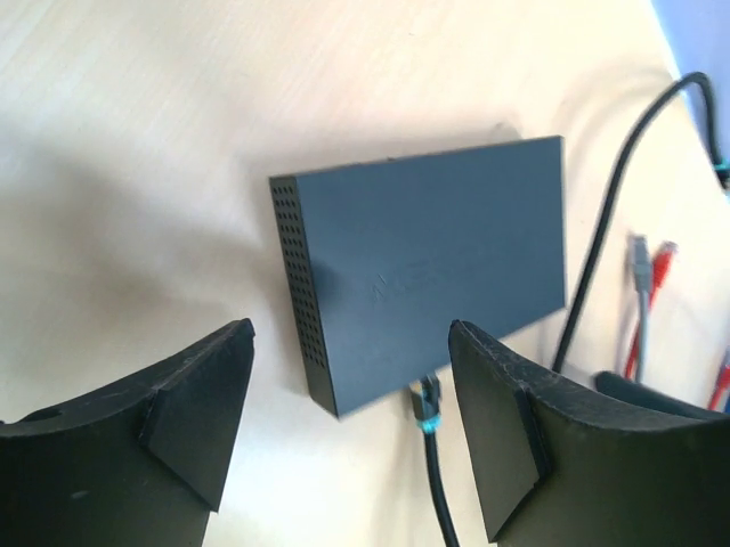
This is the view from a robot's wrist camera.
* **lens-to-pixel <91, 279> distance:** 5.7 inches
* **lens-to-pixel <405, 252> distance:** 7.3 inches
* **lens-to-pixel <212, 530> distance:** 7.2 inches
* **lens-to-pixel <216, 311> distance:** 6.7 inches
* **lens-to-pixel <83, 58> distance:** 5.3 inches
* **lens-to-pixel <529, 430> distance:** 3.1 inches
